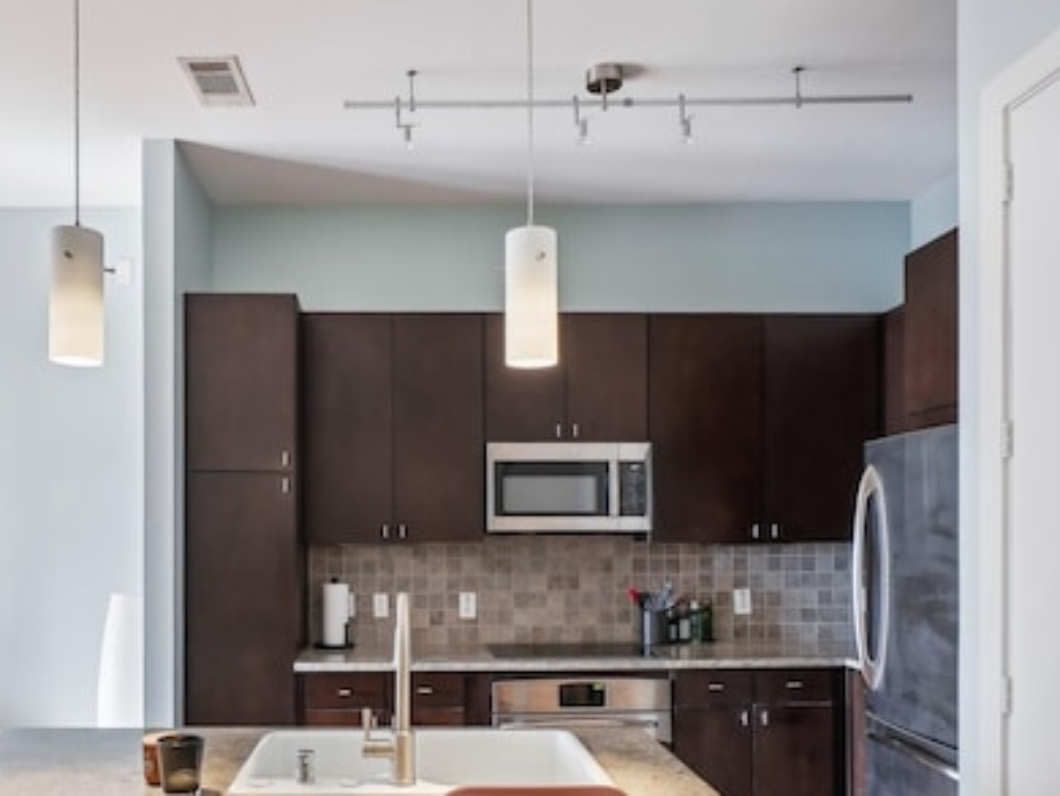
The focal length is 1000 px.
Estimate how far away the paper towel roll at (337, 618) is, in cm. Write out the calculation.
Edge pixels: (336, 578), (335, 650)
Real size ~ 31.2 cm
Size in the image = sqrt((336 - 335)**2 + (650 - 578)**2) = 72 px
Distance = focal length * real size / size in the image = 1000 * 31.2 / 72 = 433.3 cm
